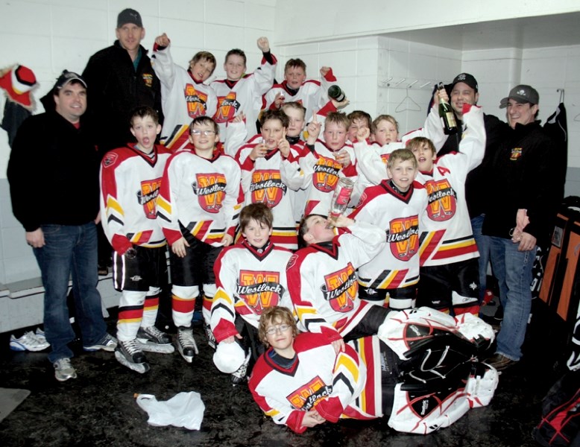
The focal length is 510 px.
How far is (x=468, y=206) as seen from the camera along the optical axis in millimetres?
3908

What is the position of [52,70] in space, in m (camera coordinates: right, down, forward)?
(-1.97, -1.27, 4.21)

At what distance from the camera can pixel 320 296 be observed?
121 inches

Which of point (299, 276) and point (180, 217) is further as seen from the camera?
point (180, 217)

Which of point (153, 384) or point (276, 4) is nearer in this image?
point (153, 384)

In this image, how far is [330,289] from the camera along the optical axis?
3059 mm

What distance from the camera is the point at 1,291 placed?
157 inches

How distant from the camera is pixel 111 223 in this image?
344 centimetres

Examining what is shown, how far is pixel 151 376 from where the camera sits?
3.41 meters

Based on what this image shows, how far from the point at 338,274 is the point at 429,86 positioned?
10.5 ft

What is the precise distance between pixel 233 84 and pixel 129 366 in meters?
2.83

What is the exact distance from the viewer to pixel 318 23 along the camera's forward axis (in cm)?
530

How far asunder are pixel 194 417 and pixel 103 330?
1.24 meters

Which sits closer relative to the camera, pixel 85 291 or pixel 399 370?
pixel 399 370

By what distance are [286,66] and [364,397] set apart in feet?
11.0

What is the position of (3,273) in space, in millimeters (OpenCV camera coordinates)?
(-2385, 419, 4223)

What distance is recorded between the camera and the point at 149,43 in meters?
4.79

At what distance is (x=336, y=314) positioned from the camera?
313 cm

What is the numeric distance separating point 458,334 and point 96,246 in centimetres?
248

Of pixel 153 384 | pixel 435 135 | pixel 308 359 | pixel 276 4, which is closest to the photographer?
pixel 308 359

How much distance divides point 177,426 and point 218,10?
13.5 ft

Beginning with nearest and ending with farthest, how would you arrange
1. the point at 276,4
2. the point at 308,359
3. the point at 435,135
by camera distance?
the point at 308,359, the point at 435,135, the point at 276,4

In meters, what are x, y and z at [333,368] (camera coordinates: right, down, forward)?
(0.24, 0.79, 2.77)
